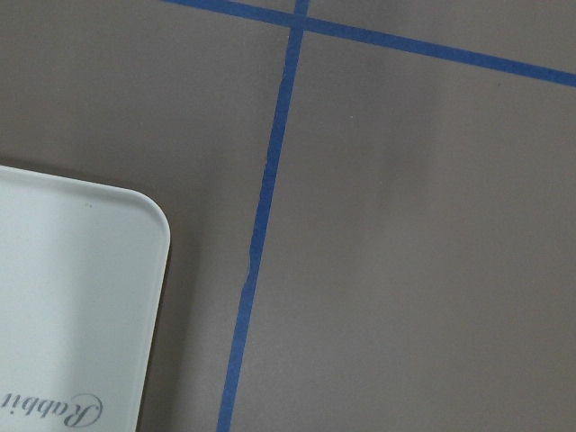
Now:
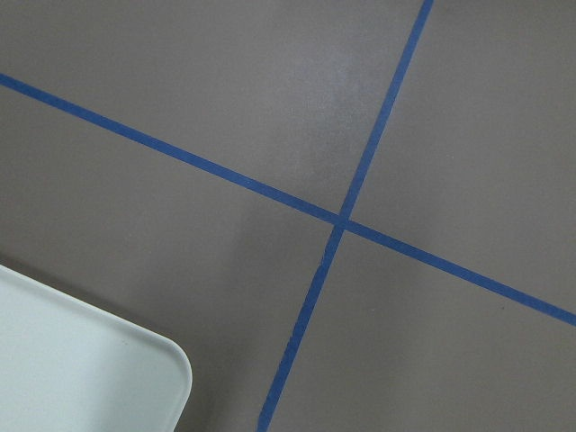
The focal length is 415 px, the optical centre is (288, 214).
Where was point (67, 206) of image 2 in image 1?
out of view
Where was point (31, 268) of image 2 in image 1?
out of view
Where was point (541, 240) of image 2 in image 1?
out of view
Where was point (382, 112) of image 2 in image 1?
out of view
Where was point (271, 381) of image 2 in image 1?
[254, 212]
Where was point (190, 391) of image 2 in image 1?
[171, 239]
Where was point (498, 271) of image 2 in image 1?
[490, 43]
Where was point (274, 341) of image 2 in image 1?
[248, 172]
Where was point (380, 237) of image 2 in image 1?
[347, 30]
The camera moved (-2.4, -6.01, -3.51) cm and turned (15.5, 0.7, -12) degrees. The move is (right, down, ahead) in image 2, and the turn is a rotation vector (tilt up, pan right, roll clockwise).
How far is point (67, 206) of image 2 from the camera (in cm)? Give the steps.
In image 1: out of view, so can't triangulate
Depth by eye: about 36.0 cm
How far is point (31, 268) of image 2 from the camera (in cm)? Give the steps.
In image 1: out of view, so can't triangulate
Depth by eye: about 34.6 cm
